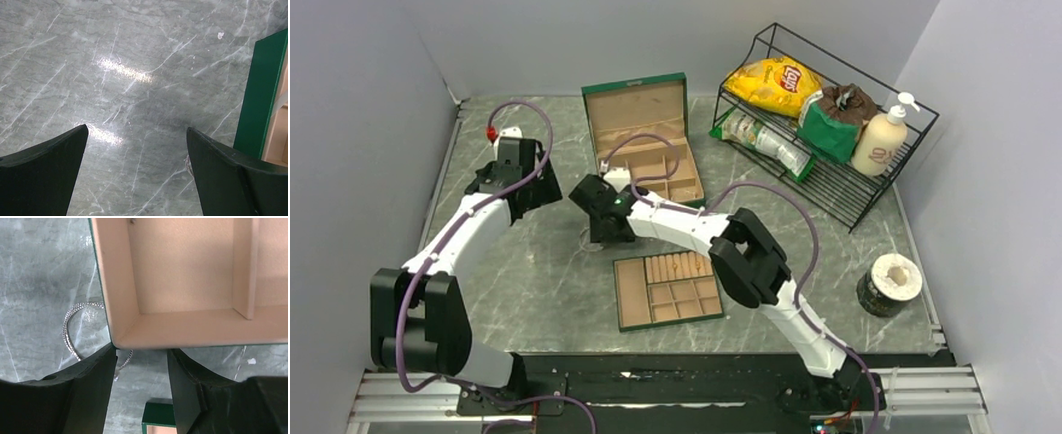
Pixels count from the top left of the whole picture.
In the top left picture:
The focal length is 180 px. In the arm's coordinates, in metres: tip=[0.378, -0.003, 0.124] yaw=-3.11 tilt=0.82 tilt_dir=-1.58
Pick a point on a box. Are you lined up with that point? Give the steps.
Box: at (261, 99)
Where the gripper would land, going straight down: (137, 116)
Error right in the image ~ 0.156 m
Error up in the image ~ 0.027 m
Image right, in the arm's axes = (cos(yaw), sin(yaw)) = (cos(-3.11), sin(-3.11)) = (-1.000, -0.032)
Image up, in the arm's axes = (-sin(yaw), cos(yaw)) = (0.032, -1.000)
Move = error right * image right + error up * image up = 0.156 * (-1.000, -0.032) + 0.027 * (0.032, -1.000) = (-0.155, -0.032) m
Target = tip + move = (0.378, -0.003) + (-0.155, -0.032) = (0.223, -0.035) m
Length of the move = sqrt((-0.155)**2 + (-0.032)**2) = 0.158 m
Lined up (within 0.02 m)? 0.158 >= 0.02, so no
